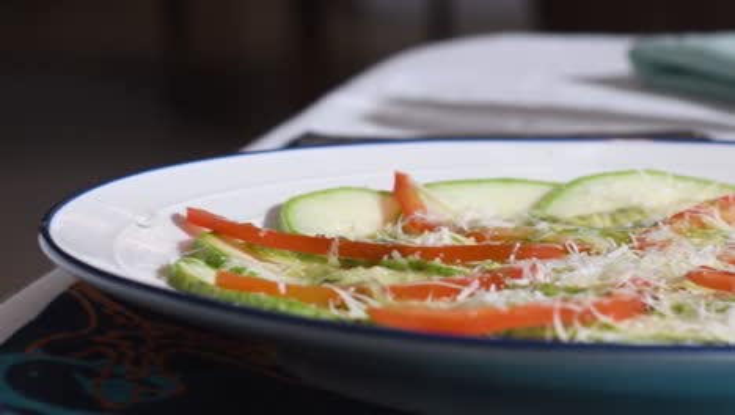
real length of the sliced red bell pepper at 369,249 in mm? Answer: about 95 mm
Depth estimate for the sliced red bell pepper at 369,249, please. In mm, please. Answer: about 493 mm
